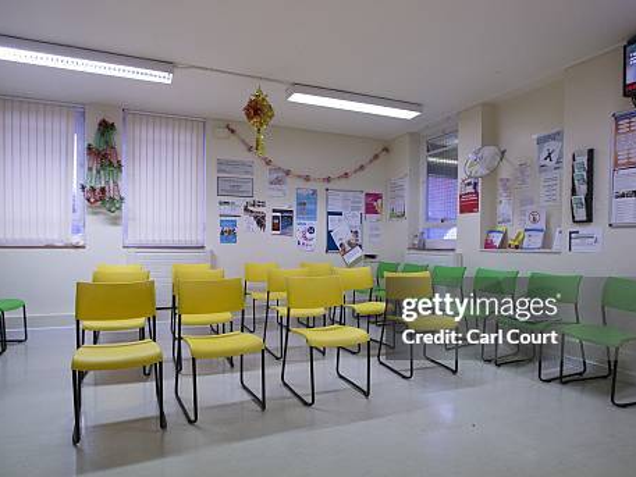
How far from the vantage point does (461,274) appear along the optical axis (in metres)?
4.35

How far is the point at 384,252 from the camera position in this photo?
6.26 metres

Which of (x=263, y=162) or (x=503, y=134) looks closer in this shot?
(x=503, y=134)

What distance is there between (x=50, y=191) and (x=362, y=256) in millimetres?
4236

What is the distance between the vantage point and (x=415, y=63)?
3706 millimetres

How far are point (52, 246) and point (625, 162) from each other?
19.3 feet

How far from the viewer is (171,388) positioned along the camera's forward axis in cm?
299

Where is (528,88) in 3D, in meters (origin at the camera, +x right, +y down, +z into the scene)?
(2.25, -1.61, 4.29)

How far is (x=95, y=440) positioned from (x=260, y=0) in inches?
117

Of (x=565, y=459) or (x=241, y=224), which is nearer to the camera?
(x=565, y=459)

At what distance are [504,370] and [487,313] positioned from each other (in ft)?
1.75

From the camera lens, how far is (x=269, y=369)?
11.3 ft

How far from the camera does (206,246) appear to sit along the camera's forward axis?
17.4 ft

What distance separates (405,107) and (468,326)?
2626 millimetres

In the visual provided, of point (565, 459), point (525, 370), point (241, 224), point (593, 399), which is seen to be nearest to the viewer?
point (565, 459)

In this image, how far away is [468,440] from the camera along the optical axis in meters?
2.27

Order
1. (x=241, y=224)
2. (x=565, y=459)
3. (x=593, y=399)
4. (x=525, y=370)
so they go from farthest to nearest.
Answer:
1. (x=241, y=224)
2. (x=525, y=370)
3. (x=593, y=399)
4. (x=565, y=459)

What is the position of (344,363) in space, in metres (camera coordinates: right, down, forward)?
(0.24, 1.15, 3.63)

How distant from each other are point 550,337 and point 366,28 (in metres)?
3.19

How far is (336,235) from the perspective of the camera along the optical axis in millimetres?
5989

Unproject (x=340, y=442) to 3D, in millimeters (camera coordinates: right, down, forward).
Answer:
(123, 1149, 2222)

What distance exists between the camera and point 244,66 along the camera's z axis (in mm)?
3724

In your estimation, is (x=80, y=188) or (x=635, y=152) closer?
(x=635, y=152)
